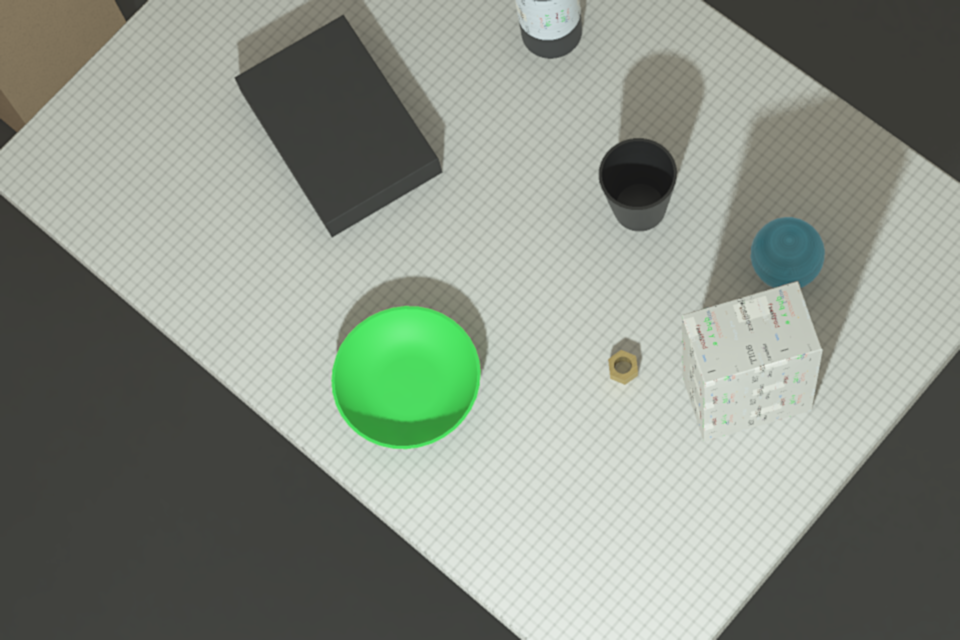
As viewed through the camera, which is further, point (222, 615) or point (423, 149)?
point (222, 615)

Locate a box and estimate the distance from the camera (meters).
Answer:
[338, 125], 1.936 meters

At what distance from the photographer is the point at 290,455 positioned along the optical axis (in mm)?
2764

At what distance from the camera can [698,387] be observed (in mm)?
1733

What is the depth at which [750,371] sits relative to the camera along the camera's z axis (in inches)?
65.94

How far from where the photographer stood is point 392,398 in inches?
73.67

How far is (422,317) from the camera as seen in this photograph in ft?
6.149

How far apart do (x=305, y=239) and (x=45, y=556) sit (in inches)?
39.23

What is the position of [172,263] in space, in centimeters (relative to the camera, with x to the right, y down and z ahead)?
(-29.3, -5.4, 194.3)

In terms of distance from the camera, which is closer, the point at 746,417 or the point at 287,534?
the point at 746,417

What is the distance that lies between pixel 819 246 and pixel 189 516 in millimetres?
1200

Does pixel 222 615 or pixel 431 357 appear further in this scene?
pixel 222 615

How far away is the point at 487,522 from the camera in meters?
1.827

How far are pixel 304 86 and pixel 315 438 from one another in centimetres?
34.3

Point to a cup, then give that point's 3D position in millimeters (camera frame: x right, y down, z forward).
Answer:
(638, 182), at (149, -129, 1917)

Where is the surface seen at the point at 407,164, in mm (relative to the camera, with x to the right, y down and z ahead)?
(-68, -146, 1916)

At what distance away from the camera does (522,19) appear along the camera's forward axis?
192.6cm

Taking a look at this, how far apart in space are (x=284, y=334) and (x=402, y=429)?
0.150 meters

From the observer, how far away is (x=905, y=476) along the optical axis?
2.671 m
